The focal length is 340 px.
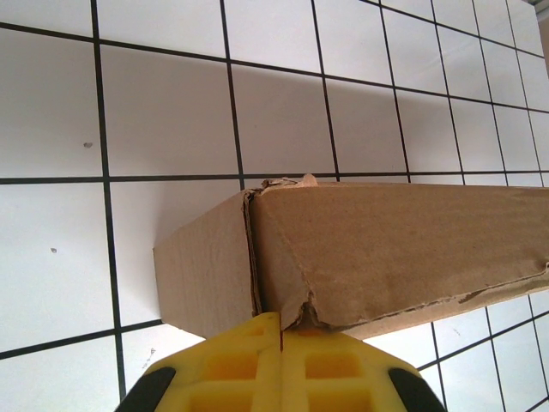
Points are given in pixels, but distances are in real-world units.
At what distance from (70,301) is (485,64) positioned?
57.6 centimetres

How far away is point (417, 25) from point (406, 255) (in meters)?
0.424

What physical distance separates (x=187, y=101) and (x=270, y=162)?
0.083 m

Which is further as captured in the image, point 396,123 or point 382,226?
point 396,123

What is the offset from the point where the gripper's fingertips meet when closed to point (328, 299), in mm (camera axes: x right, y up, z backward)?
(12, 12, 13)

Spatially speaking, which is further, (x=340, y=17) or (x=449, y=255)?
(x=340, y=17)

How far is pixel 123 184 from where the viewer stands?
23.3cm

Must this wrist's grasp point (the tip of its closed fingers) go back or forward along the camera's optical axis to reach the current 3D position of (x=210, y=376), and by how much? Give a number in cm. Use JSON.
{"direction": "back", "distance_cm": 2.5}

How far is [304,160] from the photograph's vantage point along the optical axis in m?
0.308

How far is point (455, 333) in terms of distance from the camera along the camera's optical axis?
0.371 m

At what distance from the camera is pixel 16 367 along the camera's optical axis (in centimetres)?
19.2

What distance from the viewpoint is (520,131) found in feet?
1.658

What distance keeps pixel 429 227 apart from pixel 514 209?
65 mm

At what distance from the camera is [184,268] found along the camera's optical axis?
16.8cm

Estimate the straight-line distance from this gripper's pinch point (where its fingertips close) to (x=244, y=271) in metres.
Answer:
0.021

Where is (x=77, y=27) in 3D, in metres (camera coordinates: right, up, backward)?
(-0.135, 0.125, -0.233)

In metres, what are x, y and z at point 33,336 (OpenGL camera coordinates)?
(-0.141, -0.076, -0.197)

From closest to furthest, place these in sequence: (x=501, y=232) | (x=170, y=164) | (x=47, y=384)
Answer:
1. (x=501, y=232)
2. (x=47, y=384)
3. (x=170, y=164)

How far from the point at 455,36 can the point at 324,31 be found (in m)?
0.233

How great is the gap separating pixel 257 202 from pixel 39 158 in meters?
0.182

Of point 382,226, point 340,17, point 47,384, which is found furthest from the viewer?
point 340,17

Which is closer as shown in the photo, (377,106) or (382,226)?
(382,226)

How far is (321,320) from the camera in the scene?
0.253 ft

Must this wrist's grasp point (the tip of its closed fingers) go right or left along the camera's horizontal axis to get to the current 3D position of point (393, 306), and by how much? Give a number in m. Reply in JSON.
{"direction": "right", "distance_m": 0.030}

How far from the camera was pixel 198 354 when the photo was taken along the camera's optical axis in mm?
70

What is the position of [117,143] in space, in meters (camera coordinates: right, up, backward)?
(-0.108, 0.045, -0.235)

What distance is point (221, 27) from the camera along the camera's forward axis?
287mm
